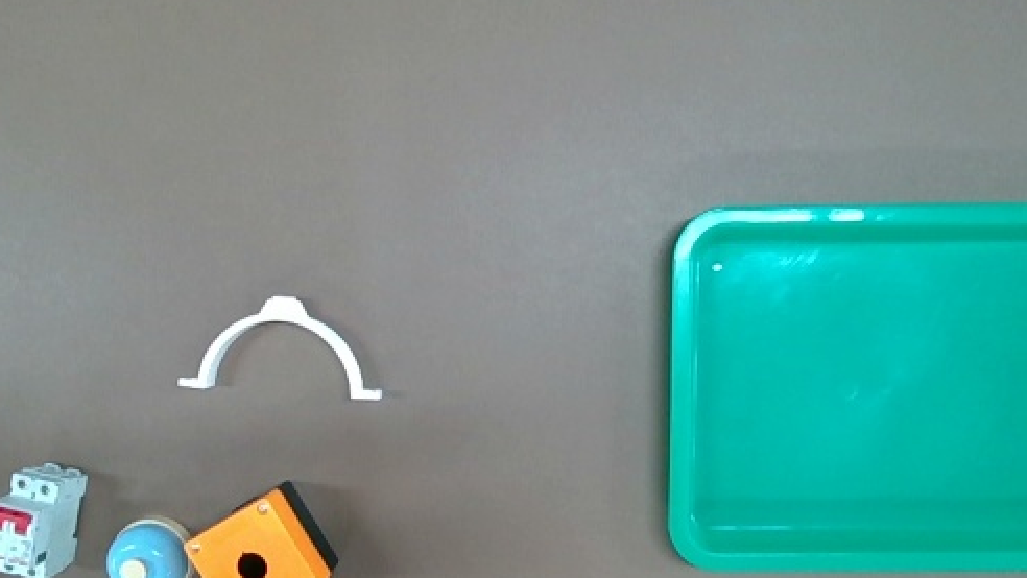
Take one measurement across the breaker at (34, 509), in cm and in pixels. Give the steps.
Physical size ~ 8.0 cm
Edge pixels: (23, 576), (41, 467)
Apparent size = sqrt((41 - 23)**2 + (576 - 467)**2) = 110 px
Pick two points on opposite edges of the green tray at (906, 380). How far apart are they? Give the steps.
Physical size ~ 25.9 cm
Edge pixels: (906, 207), (906, 568)
Apparent size = 568 - 207 = 361 px
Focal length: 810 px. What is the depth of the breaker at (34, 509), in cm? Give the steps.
Distance = focal length * physical size / apparent size = 810 * 8.0 / 110 = 58.9 cm
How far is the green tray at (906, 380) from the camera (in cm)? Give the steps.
Distance = focal length * physical size / apparent size = 810 * 25.9 / 361 = 58.1 cm
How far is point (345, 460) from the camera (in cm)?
62.1
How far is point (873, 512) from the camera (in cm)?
60.9
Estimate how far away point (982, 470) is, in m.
0.601
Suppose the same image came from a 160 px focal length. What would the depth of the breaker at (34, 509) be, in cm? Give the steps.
Distance = focal length * physical size / apparent size = 160 * 8.0 / 110 = 11.6 cm
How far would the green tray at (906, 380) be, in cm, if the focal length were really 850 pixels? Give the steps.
Distance = focal length * physical size / apparent size = 850 * 25.9 / 361 = 61.0 cm
